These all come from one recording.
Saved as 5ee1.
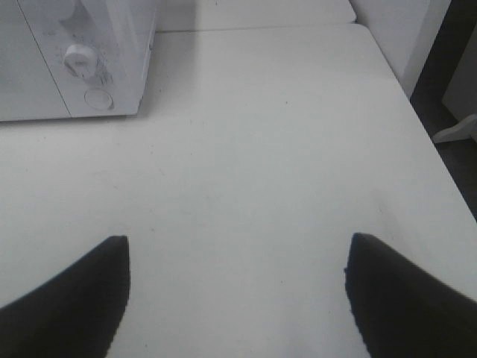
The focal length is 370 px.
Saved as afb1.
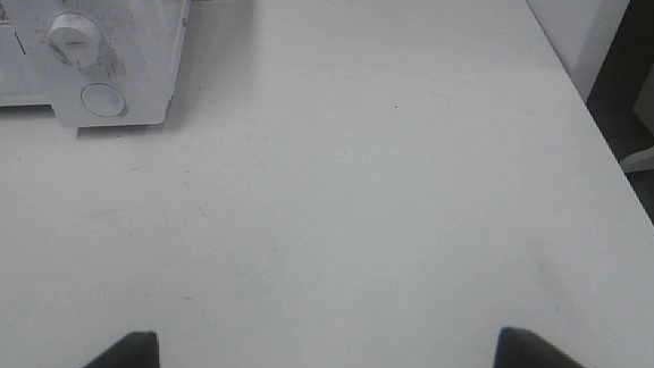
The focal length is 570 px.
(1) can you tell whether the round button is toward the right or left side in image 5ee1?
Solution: left
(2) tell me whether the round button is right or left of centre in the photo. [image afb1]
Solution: left
